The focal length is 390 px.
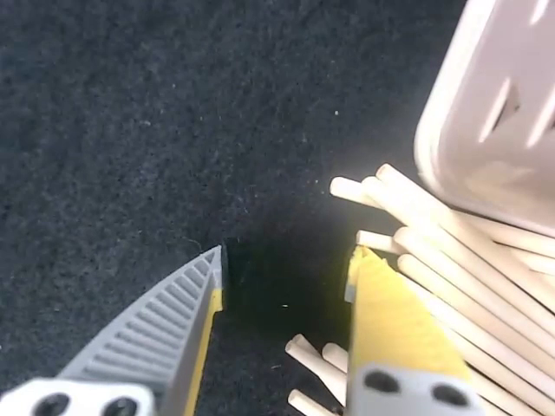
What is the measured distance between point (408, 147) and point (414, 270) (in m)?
0.037

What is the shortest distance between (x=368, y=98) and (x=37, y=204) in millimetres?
100

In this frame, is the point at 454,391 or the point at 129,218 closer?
the point at 454,391

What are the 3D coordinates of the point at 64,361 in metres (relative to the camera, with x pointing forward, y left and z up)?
(0.126, 0.064, -0.051)

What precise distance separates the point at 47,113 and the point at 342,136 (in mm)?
84

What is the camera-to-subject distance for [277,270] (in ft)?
0.407

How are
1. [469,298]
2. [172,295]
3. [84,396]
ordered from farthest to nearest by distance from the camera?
[469,298] → [172,295] → [84,396]

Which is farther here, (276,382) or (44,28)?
(276,382)

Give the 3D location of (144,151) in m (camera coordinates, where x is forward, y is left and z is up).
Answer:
(0.114, 0.036, 0.015)

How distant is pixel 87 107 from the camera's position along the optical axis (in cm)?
11.0

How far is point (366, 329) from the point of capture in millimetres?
88

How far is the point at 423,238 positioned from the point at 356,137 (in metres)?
0.036

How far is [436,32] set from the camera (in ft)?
0.364

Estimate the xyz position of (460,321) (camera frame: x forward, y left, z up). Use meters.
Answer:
(0.121, -0.059, -0.036)

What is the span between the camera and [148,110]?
4.39 inches

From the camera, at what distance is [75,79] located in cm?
10.8

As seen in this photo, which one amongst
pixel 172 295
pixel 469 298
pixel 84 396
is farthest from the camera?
pixel 469 298

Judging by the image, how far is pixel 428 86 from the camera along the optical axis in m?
0.114

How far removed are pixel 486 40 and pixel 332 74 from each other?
0.146ft

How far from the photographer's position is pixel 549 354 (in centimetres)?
12.5

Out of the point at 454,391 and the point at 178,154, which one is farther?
the point at 178,154

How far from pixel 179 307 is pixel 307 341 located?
5.1 cm

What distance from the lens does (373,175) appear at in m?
0.119
